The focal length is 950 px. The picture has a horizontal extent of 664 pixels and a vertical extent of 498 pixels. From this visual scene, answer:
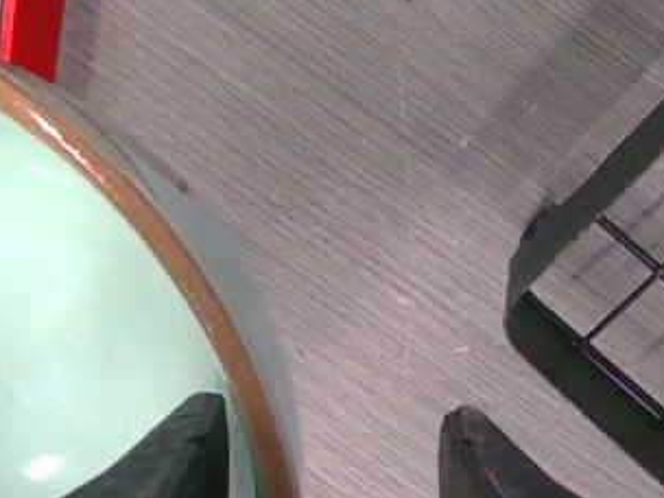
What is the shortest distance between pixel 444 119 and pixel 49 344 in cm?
18.1

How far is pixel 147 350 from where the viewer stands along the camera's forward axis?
14.9 centimetres

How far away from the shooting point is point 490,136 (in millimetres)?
302

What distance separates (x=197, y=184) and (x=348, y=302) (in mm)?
66

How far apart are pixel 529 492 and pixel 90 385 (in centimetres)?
8.1

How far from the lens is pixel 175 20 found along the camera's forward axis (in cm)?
31.5

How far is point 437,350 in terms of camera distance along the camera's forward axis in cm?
32.6

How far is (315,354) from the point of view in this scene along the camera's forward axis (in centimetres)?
33.7

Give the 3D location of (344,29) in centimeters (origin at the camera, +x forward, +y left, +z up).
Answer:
(30.4, -0.4, 6.9)

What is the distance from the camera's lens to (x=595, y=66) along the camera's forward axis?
0.290m

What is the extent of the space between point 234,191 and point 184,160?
2.0cm

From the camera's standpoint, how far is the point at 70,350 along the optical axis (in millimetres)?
153

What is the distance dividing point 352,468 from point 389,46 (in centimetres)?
15.2

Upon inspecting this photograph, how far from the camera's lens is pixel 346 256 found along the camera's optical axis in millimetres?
324

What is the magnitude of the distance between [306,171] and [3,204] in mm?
182

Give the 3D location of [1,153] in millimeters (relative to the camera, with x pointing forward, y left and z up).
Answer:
(136, 47, 13)

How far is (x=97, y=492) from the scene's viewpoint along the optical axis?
100 millimetres

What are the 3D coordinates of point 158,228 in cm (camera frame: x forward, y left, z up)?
(10.7, 2.0, 0.2)
